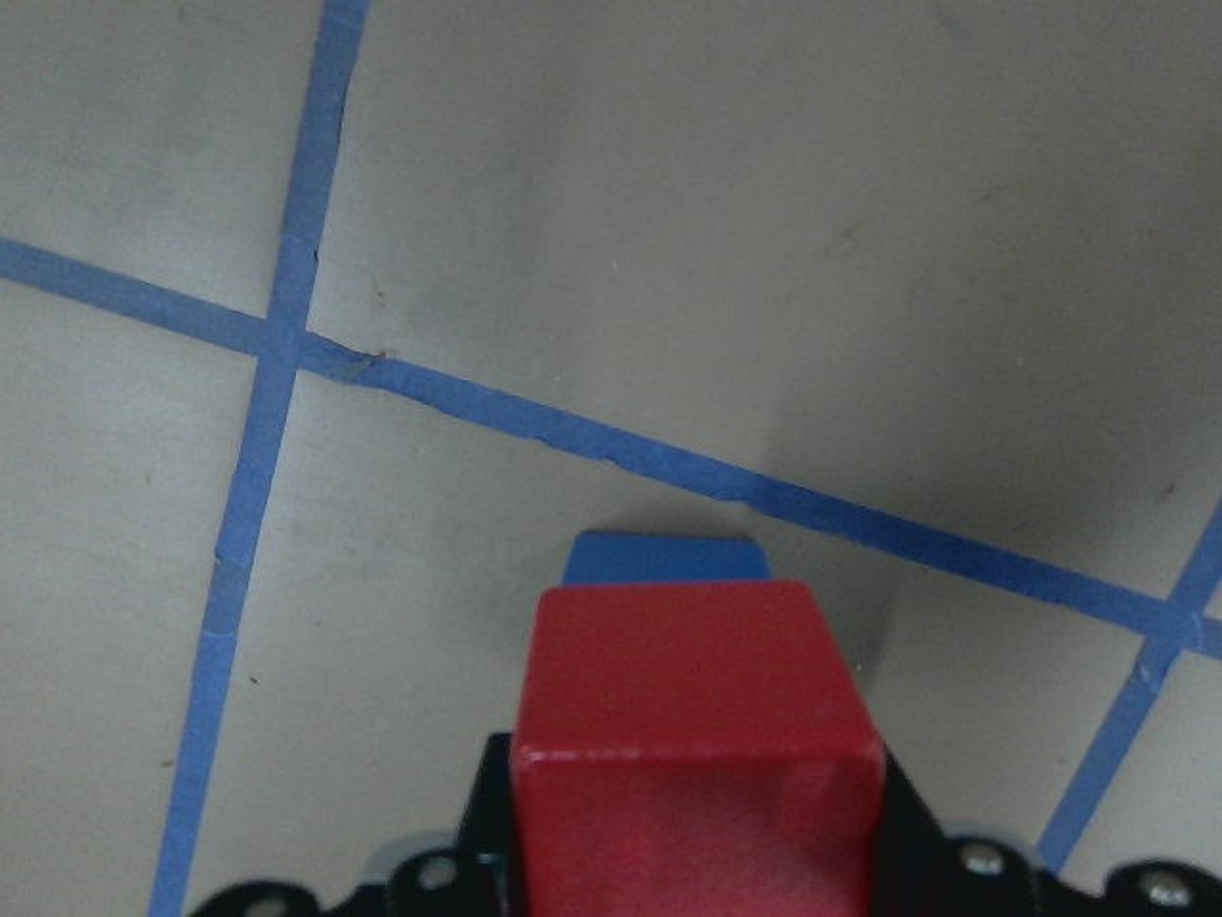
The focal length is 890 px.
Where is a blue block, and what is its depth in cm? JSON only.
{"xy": [671, 562], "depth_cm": 21.2}
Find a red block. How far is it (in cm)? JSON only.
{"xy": [695, 747], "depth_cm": 11.7}
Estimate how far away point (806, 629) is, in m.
0.141
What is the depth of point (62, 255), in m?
0.218
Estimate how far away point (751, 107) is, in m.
0.199
